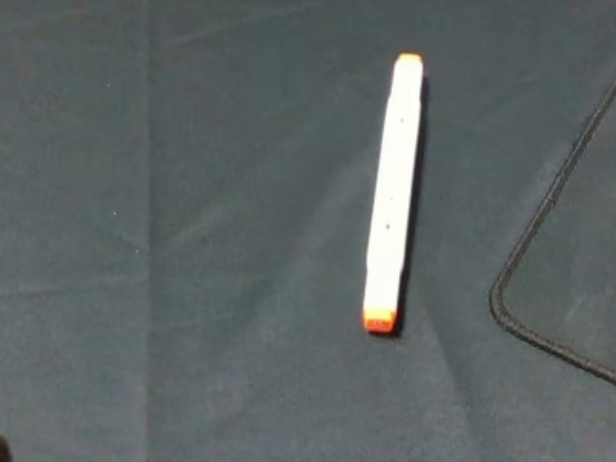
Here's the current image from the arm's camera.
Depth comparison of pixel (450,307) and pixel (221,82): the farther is pixel (221,82).
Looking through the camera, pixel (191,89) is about 18.6 in away.
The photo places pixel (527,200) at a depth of 16.7 in.
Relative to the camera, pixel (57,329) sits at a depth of 15.6 in.
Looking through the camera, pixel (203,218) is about 16.8 in away.
